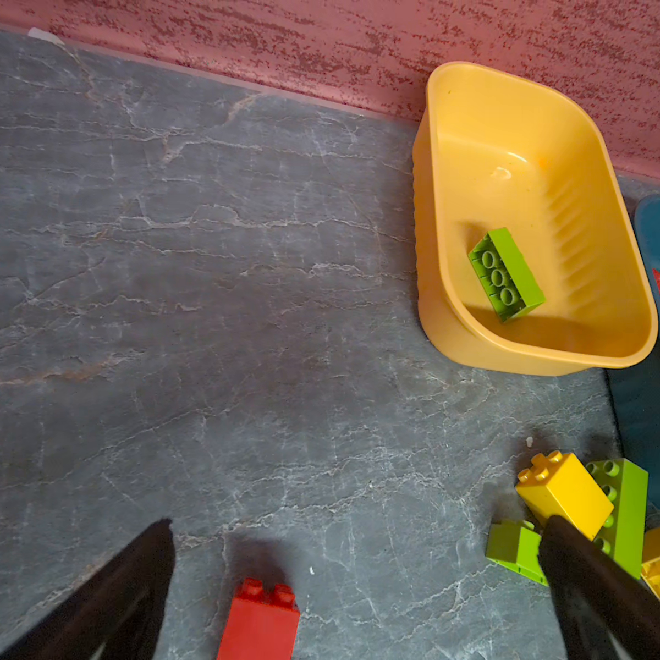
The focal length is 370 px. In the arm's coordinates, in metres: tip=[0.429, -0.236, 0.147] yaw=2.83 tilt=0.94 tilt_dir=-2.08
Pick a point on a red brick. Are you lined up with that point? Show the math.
Red brick: pixel (259, 617)
Going straight down, the gripper lands at: (295, 529)
Gap right in the picture ≈ -0.018 m
Gap up in the picture ≈ -0.032 m
Picture right, in the arm's axes = (cos(yaw), sin(yaw)) = (cos(2.83), sin(2.83)) = (-0.952, 0.307)
Picture up, in the arm's axes = (-sin(yaw), cos(yaw)) = (-0.307, -0.952)
Move = gap right × picture right + gap up × picture up = -0.018 × (-0.952, 0.307) + (-0.032) × (-0.307, -0.952) = (0.027, 0.025) m
Target = tip + move = (0.429, -0.236) + (0.027, 0.025) = (0.456, -0.211) m
Distance to move = √(0.027² + 0.025²) = 0.037 m
Lined up (within 0.02 m)? 0.037 ≥ 0.02, so no
